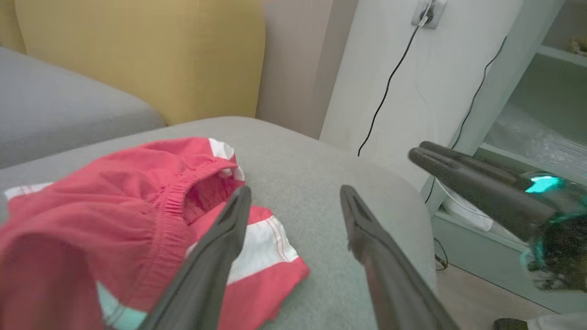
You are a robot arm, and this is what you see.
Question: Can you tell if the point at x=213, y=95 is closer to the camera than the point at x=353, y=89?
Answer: Yes.

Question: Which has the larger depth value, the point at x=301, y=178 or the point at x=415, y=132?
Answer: The point at x=415, y=132 is further.

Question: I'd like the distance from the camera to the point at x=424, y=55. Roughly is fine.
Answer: Close to 80cm.

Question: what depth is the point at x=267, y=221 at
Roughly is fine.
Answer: 20cm, roughly.

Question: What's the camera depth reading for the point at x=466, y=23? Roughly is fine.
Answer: About 72cm from the camera.

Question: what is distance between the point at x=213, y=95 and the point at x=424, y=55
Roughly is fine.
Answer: ~76cm

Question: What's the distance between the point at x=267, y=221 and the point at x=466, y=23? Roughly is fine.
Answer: It comes to 98cm.

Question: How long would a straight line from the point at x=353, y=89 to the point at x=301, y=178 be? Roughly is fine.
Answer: Somewhere around 75cm.

